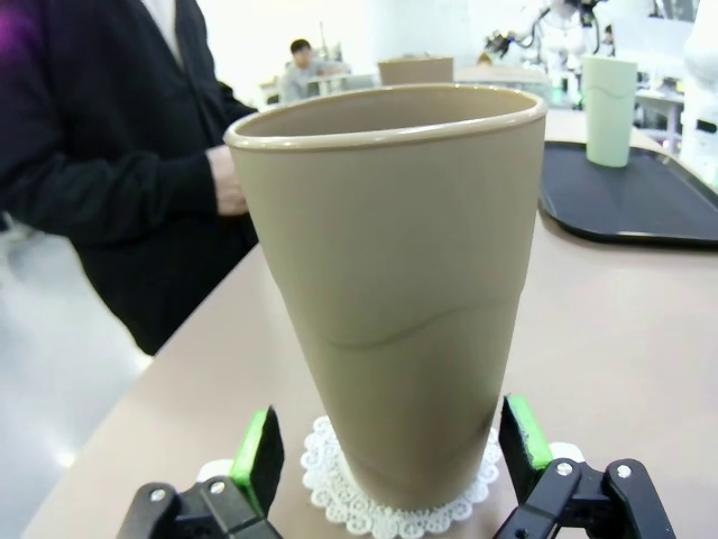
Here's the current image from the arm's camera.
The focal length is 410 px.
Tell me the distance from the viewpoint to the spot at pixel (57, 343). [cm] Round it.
The camera is 172 centimeters from the spot at pixel (57, 343).
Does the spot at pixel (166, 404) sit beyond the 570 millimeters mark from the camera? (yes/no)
no
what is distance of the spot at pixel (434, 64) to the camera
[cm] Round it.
It's about 38 centimeters away.
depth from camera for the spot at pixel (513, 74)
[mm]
The camera is 2045 millimeters from the spot at pixel (513, 74).
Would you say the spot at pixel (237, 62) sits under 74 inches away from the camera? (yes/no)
no
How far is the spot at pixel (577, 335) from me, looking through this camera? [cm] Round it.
24 centimeters, roughly.
